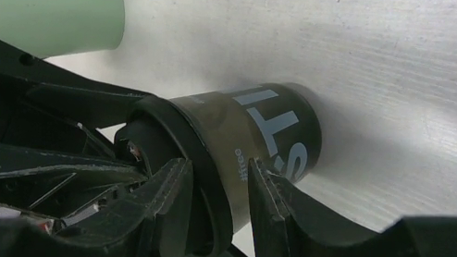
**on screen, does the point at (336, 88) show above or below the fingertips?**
Above.

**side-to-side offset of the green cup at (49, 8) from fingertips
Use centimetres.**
Left: 16.7 centimetres.

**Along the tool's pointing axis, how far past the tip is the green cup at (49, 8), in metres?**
0.224 metres.

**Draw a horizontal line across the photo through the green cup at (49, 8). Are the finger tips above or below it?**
Below.

